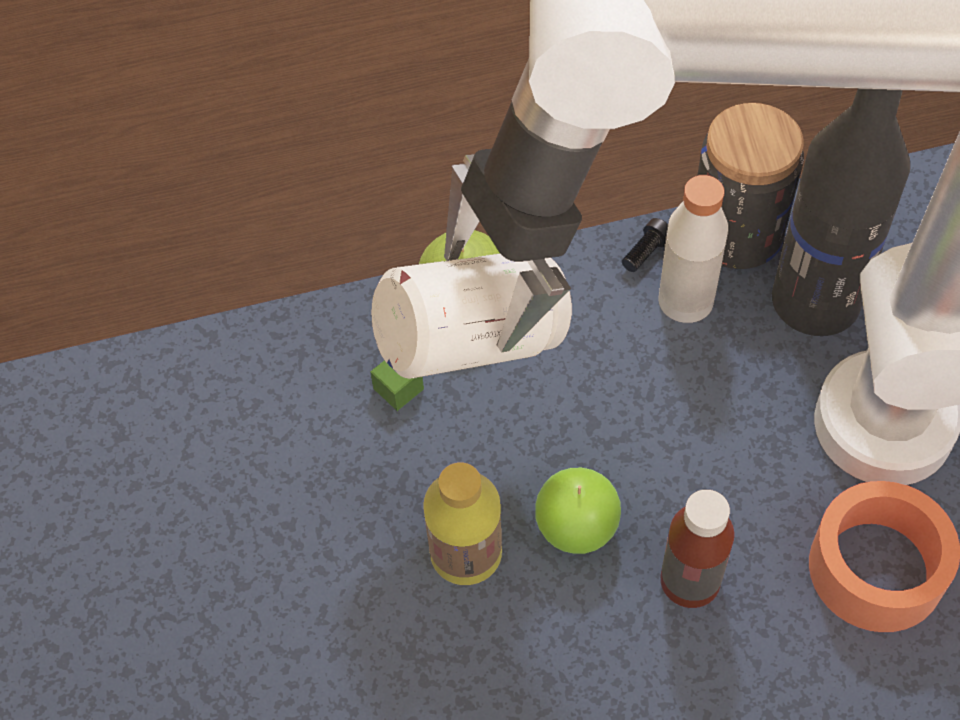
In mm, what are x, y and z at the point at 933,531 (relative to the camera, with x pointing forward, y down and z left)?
(1085, 128, -338)

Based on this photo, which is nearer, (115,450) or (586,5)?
(586,5)

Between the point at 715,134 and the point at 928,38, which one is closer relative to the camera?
the point at 928,38

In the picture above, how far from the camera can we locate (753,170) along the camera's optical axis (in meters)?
1.15

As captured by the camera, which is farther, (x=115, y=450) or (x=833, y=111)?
(x=833, y=111)

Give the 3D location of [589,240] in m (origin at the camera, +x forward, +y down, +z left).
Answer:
(1.283, -0.105, -0.097)

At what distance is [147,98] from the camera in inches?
93.53

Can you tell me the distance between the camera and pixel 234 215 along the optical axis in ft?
7.37

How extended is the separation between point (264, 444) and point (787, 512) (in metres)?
0.42

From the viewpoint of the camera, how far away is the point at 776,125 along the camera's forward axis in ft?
3.86

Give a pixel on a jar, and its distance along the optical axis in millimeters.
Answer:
(456, 315), 996 millimeters

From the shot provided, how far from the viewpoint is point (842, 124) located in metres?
1.05

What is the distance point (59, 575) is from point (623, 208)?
129.4 cm

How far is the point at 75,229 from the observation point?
7.350 feet

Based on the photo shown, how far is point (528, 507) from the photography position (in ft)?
3.77

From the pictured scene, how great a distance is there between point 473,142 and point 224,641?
4.412 feet

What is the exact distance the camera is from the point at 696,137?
7.551ft

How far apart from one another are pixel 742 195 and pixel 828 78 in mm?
350
